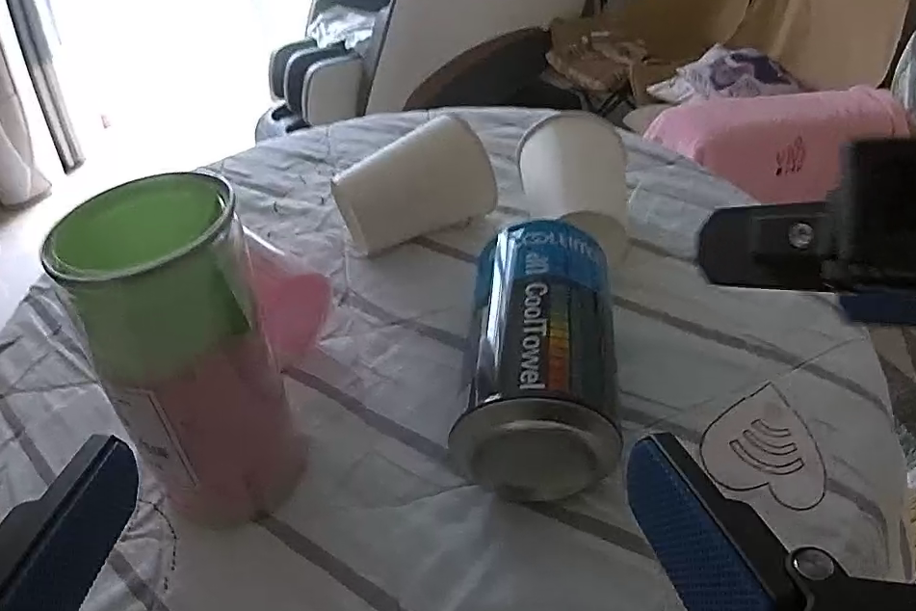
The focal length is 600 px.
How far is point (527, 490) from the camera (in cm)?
20.7
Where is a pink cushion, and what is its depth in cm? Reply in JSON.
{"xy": [777, 145], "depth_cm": 76.5}
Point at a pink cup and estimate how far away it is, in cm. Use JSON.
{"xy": [296, 308], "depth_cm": 28.4}
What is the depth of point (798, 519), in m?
0.17
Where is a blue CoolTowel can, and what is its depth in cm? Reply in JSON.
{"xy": [541, 361], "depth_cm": 19.4}
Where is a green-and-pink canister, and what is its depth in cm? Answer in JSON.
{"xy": [180, 352], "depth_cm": 17.4}
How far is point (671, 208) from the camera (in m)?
0.35
